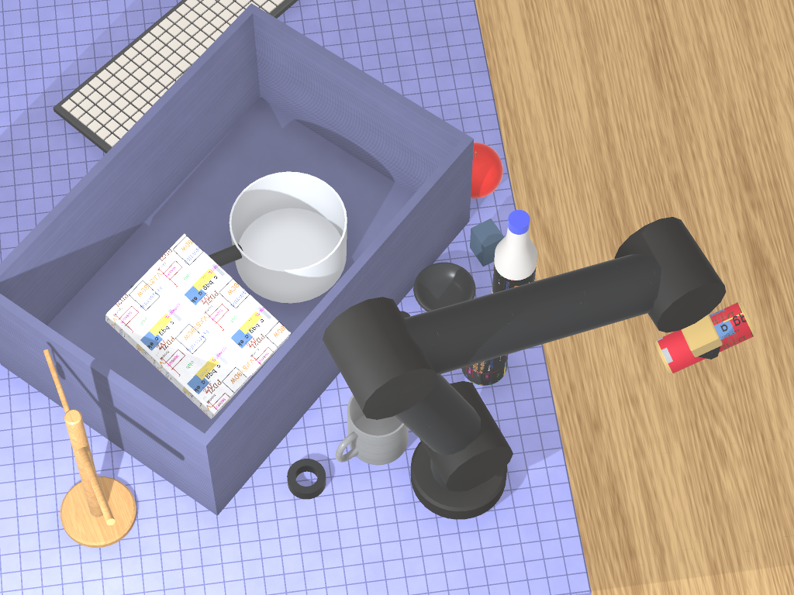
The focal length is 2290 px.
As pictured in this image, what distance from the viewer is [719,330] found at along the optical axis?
3.192 m

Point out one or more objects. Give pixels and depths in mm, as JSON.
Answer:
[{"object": "pot", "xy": [287, 237], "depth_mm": 3397}, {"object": "can", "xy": [726, 327], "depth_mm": 3191}]

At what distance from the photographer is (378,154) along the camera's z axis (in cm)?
341.7

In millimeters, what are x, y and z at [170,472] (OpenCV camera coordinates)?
(-312, 242, 3165)

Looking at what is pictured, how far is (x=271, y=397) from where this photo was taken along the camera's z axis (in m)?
3.103

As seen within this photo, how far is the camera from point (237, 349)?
3161 mm

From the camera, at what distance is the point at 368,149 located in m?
3.424

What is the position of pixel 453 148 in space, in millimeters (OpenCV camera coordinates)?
(81, -212, 3258)

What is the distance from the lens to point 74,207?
3.193 metres

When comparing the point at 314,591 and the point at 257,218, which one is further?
the point at 257,218

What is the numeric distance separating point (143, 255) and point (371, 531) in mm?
558

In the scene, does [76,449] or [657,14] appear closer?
[76,449]

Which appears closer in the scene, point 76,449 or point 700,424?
point 76,449

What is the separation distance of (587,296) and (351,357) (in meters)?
0.323

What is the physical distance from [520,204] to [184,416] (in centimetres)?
129.6

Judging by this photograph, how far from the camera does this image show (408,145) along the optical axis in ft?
10.948

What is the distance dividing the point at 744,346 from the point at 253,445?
1.371m

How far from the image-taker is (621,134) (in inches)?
175.60
